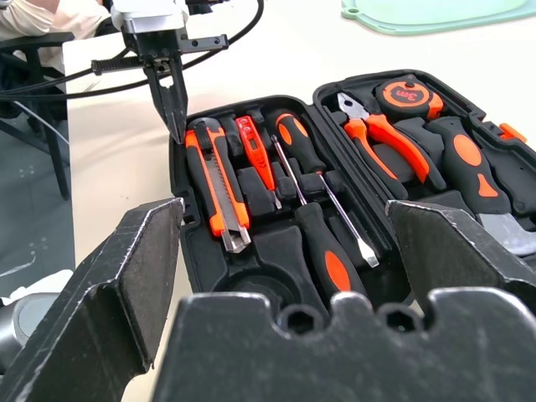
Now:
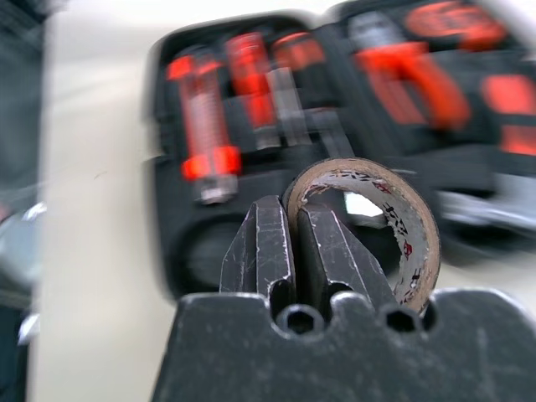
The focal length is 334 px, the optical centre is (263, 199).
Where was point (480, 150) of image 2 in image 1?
[456, 196]
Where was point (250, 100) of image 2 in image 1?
[258, 168]
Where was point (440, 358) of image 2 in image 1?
on the gripper
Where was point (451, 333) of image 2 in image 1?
on the gripper
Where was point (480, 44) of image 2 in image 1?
[439, 112]
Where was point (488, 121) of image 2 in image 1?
[458, 172]
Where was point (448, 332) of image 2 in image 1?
on the gripper
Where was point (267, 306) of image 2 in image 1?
on the gripper
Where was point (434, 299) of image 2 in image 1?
on the gripper
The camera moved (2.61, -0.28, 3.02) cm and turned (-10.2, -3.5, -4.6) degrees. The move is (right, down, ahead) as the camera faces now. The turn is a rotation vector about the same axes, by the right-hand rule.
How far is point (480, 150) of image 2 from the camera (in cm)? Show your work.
Same point in image 1: (456, 196)
Lens distortion: small
Without the rotation = (456, 196) rotated by (10.2, 3.5, 4.6) degrees = (489, 152)
Parallax in x = 489 - 480 = 9 px, too small to triangulate
Depth by eye ≈ 20.4 cm
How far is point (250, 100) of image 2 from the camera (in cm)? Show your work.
Same point in image 1: (258, 168)
Lens distortion: small
Without the rotation = (258, 168) rotated by (10.2, 3.5, 4.6) degrees = (284, 107)
Parallax in x = 284 - 250 = 34 px
Pixels from centre = 284 - 263 = 21 px
Depth = (focal length × move right - pixels from centre × move ahead) / parallax = (334 × 2.61 - 21 × 3.02) / 34 = (871.74 - 63.42) / 34 = 808.32 / 34 = 23.8 cm
